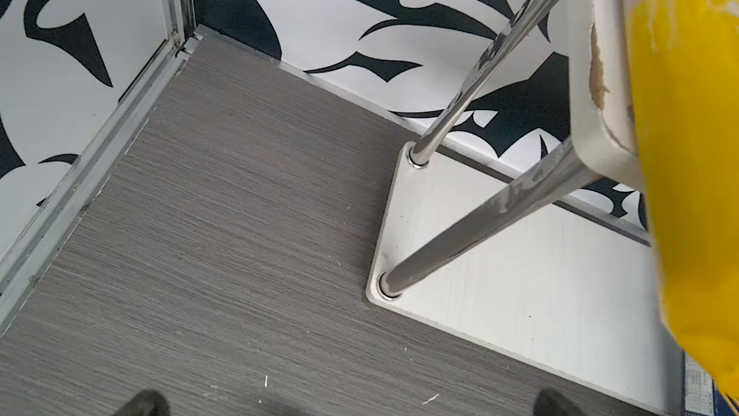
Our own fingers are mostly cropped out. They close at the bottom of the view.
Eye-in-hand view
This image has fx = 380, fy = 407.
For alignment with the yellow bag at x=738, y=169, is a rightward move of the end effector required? yes
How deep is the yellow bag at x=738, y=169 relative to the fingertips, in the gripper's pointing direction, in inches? 1.6 inches
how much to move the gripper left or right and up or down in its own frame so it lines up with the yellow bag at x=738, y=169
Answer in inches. right by 4.6 inches and up by 1.8 inches
